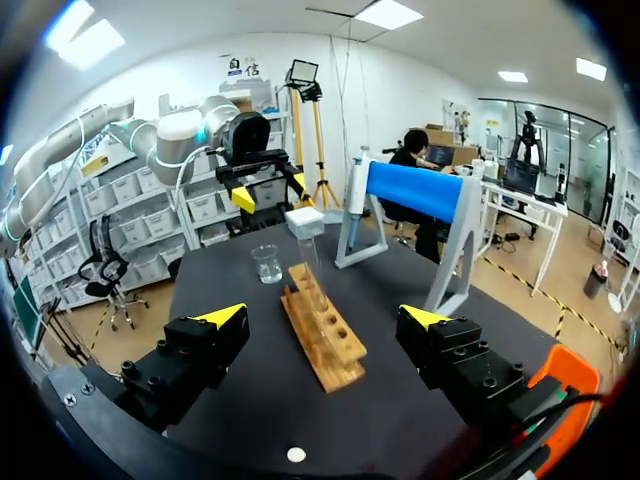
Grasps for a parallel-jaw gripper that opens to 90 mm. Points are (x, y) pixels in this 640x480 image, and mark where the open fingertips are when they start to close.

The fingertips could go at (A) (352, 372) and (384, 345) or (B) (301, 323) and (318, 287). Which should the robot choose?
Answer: B

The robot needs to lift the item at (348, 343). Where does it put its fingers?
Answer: [[293, 264], [323, 255]]

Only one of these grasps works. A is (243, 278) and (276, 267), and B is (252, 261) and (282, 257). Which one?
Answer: B

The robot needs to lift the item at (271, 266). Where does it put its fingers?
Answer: [[251, 266], [283, 257]]

